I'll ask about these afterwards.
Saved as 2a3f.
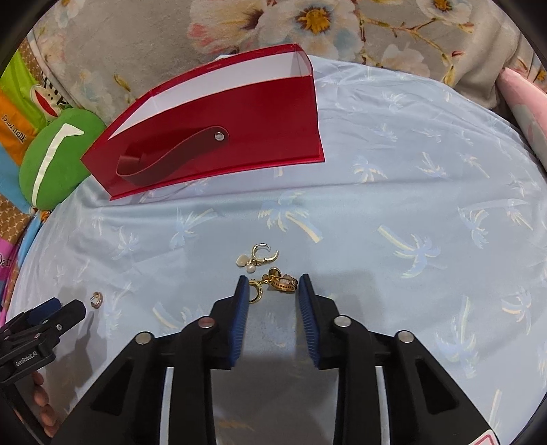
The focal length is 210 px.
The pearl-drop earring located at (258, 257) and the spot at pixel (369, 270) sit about 0.077 meters from each other.
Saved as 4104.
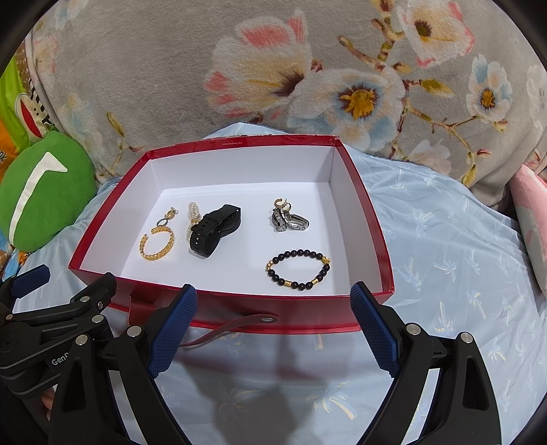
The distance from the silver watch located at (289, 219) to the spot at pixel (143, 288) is 0.204 meters.
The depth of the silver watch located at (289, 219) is 0.292 meters.
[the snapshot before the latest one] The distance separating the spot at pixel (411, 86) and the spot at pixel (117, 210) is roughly 0.533 meters.
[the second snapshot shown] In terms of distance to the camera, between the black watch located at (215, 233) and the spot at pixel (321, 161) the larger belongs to the spot at pixel (321, 161).
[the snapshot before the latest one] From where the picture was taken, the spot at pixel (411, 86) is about 0.270 meters away.
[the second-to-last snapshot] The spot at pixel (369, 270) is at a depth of 0.127 meters.
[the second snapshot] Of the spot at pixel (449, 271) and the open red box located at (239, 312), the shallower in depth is the open red box located at (239, 312).
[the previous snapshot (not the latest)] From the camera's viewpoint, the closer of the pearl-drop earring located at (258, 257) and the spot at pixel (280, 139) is the pearl-drop earring located at (258, 257).
